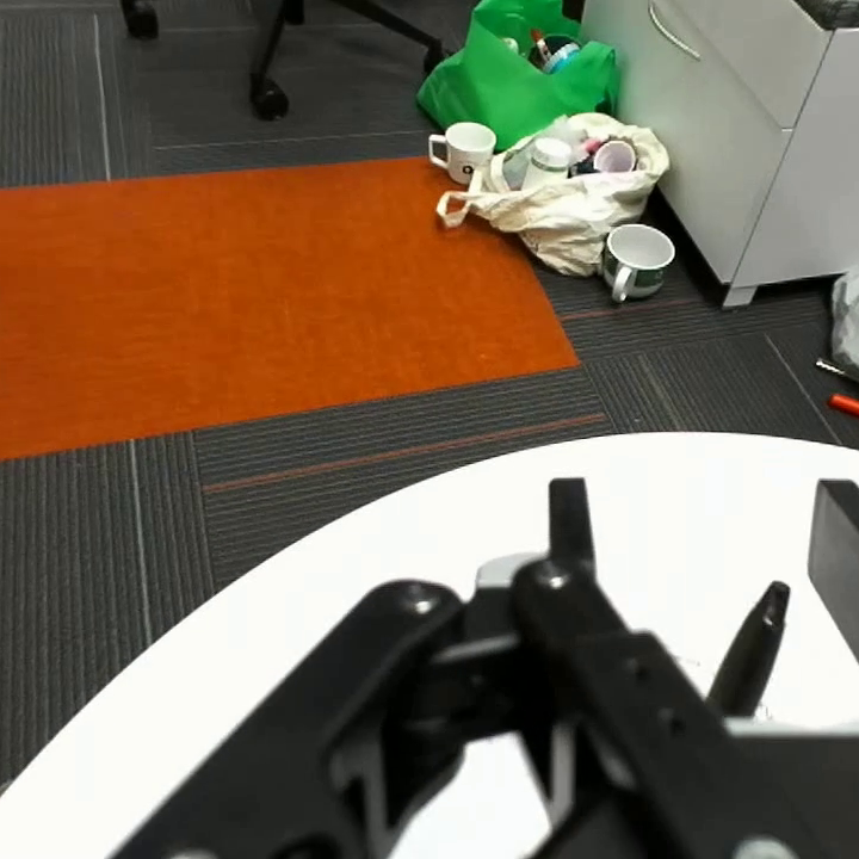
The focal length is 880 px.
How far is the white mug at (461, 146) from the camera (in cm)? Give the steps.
True size: about 10.4 cm
Endpoints: (444, 169), (480, 124)
Size in the image = sqrt((480 - 444)^2 + (169 - 124)^2) = 58 px
Distance = focal length * true size / size in the image = 880 * 10.4 / 58 = 157.8 cm
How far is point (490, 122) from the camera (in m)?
1.606
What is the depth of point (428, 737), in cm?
11.7
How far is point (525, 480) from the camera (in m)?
0.383
